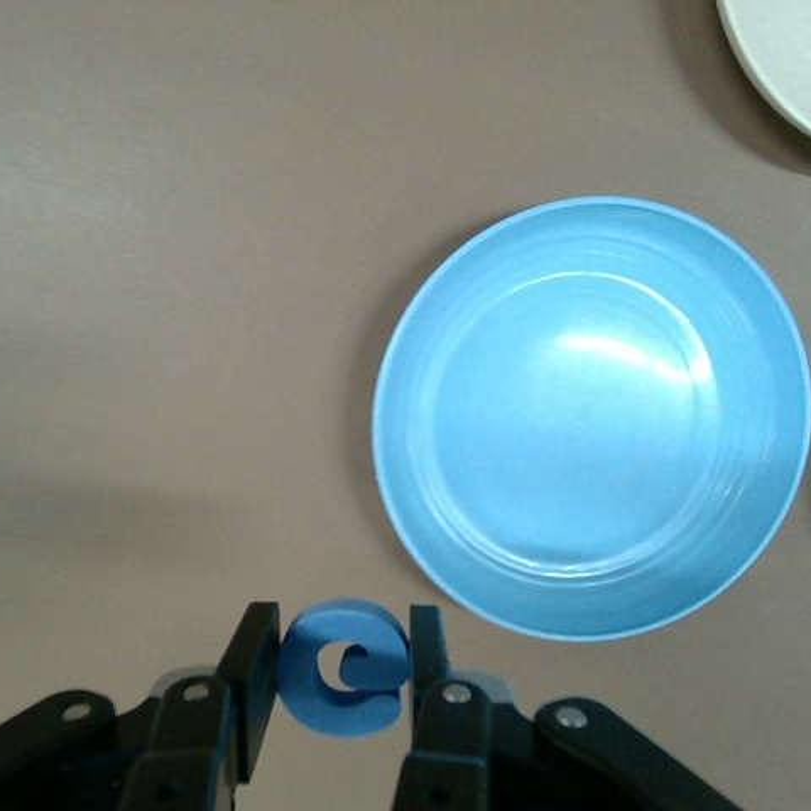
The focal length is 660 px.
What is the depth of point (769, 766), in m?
0.345
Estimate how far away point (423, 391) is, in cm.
29.8
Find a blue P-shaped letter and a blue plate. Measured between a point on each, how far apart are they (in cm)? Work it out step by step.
Blue P-shaped letter: at (375, 658), depth ≈ 14.5 cm
Blue plate: at (593, 397), depth ≈ 30.9 cm
Offset in the image plane ≈ 11.8 cm
Depth offset = 30.9 - 14.5 = 16.4 cm
Total distance = sqrt(offset in the image plane^2 + depth offset^2) = sqrt(11.8^2 + 16.4^2) = 20.2 cm
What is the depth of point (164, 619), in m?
0.314
